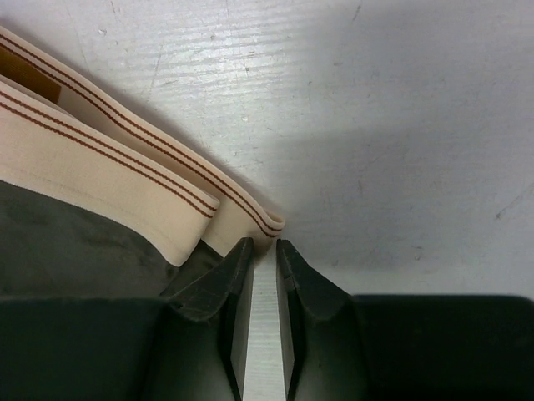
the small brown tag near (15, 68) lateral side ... Left.
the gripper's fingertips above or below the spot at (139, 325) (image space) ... Above.
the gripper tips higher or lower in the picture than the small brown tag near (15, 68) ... Lower.
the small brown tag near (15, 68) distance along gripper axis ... 44 mm.
